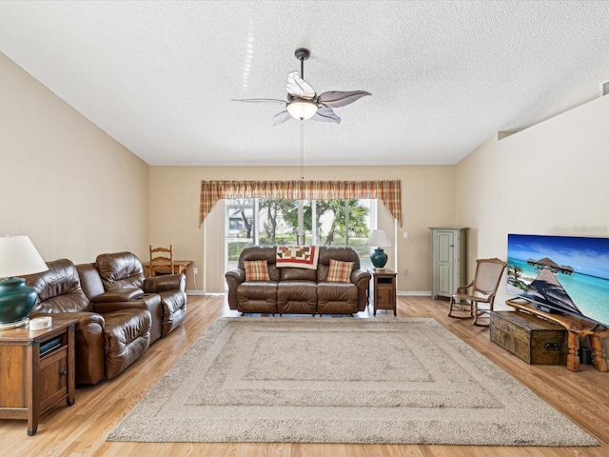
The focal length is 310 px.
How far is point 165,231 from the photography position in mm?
5957

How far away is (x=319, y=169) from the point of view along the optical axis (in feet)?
19.5

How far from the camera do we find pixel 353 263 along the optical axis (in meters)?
4.97

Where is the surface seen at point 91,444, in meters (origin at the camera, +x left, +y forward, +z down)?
(1.26, 1.87, 1.28)

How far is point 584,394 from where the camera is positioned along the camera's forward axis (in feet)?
7.95

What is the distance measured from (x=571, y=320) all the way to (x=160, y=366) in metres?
3.89

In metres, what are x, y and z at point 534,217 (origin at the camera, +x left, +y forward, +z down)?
(-2.78, 3.81, -0.13)

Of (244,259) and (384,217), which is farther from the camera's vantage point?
(384,217)

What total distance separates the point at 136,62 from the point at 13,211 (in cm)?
185

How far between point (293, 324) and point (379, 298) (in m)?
1.38

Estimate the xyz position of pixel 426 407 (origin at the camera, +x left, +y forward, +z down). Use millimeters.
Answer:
(-862, 2219, 1257)

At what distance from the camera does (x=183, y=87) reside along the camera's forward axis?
3490 millimetres

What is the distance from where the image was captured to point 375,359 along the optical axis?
303cm

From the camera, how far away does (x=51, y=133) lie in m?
3.49

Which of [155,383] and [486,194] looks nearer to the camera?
[155,383]

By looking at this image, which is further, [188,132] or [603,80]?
[188,132]

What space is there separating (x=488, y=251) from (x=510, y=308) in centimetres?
86

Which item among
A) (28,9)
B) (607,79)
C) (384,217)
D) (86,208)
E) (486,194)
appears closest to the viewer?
(28,9)

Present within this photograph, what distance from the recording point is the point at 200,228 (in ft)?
19.5

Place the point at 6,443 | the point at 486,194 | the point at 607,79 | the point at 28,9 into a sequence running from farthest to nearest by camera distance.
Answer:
the point at 486,194 > the point at 607,79 > the point at 28,9 > the point at 6,443

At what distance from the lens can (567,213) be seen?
3303 millimetres

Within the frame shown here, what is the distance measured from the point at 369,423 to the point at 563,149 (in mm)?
3424

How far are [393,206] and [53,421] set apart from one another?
5.34 meters
